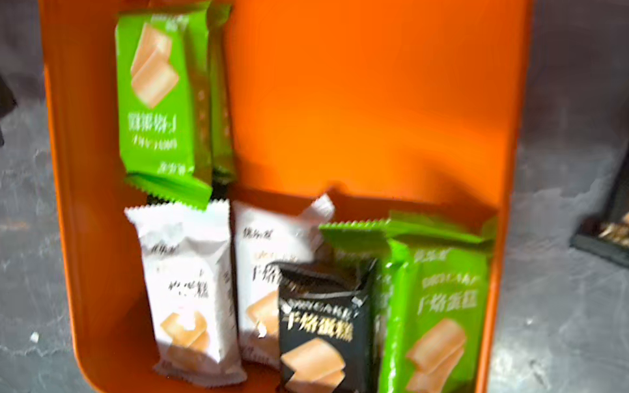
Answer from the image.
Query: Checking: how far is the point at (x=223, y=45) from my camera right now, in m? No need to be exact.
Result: 0.22 meters
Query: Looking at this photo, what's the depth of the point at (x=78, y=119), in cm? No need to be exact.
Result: 21 centimeters
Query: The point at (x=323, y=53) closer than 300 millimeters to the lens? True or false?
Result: true
